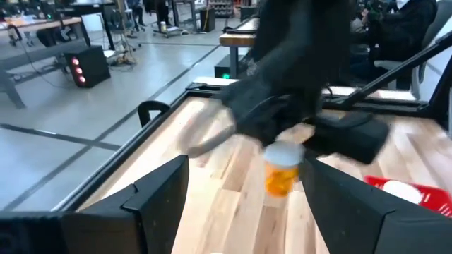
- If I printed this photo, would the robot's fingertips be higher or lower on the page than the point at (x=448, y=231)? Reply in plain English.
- In the photo, the robot's fingertips appear higher than the point at (x=448, y=231).
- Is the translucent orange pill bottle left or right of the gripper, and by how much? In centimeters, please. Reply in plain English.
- The arm's lateral step to align the jaws with the translucent orange pill bottle is 3.6 centimetres to the right.
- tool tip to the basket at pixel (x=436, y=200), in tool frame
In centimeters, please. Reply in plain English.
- From the current fingertip position, the basket is reached by moving 30.8 centimetres to the right, 16.6 centimetres down and 19.2 centimetres forward.
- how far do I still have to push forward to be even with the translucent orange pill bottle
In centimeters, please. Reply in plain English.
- The along-axis distance from the fingertips to the translucent orange pill bottle works out to 7.4 centimetres.
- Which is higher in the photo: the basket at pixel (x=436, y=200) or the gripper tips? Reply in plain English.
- In the photo, the gripper tips appear higher than the basket at pixel (x=436, y=200).
